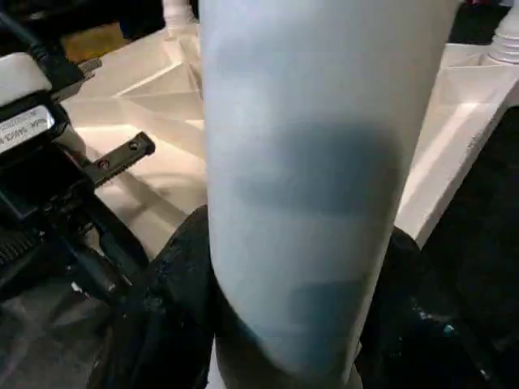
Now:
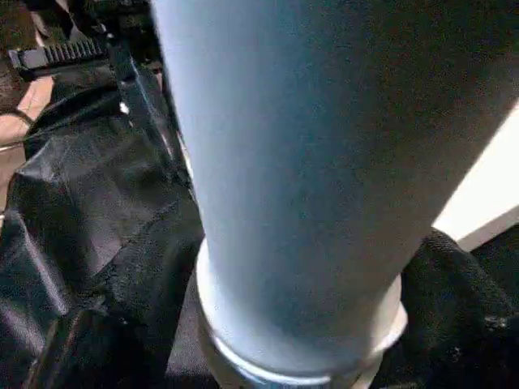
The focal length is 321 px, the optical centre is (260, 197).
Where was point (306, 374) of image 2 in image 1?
out of view
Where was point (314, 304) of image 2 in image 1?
out of view
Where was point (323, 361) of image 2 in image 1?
out of view
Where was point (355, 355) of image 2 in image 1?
out of view
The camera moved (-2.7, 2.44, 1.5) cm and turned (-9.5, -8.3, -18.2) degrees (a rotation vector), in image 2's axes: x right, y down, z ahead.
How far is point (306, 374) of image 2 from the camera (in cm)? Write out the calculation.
In image 1: out of view, so can't triangulate
Depth by eye ≈ 7.3 cm
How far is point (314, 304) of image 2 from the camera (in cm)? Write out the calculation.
In image 1: out of view, so can't triangulate
Depth by eye ≈ 6.1 cm
